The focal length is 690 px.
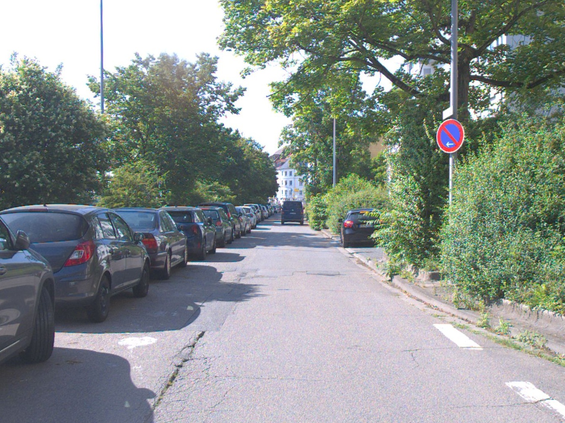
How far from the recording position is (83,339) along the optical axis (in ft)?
27.3

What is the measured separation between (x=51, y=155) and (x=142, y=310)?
419 centimetres

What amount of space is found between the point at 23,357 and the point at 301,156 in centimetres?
6301

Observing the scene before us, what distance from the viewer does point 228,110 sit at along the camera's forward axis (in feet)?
106

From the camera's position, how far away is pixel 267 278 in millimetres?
14733

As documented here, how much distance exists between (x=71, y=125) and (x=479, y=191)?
7.38 metres

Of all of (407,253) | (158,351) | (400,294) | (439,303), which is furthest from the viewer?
(407,253)

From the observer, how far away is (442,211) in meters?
13.4

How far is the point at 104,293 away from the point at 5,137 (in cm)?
431

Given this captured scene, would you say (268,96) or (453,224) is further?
(268,96)

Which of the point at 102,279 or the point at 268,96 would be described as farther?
the point at 268,96

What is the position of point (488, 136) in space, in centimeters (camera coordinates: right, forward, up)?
(394, 1298, 136)

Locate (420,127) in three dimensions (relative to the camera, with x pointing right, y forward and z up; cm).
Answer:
(271, 1341, 158)

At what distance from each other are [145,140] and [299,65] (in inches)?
805

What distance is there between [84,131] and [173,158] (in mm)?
19452

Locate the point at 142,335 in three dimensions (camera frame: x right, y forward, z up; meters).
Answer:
(-1.65, 8.18, -1.40)

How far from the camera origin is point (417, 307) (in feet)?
34.7

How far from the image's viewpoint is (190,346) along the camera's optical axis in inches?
298

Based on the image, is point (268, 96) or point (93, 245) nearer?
point (93, 245)

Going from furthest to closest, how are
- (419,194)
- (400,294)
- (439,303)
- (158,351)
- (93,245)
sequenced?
(419,194)
(400,294)
(439,303)
(93,245)
(158,351)

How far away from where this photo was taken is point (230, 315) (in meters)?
9.75

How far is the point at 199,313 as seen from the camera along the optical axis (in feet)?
32.9

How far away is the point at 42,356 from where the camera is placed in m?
6.54
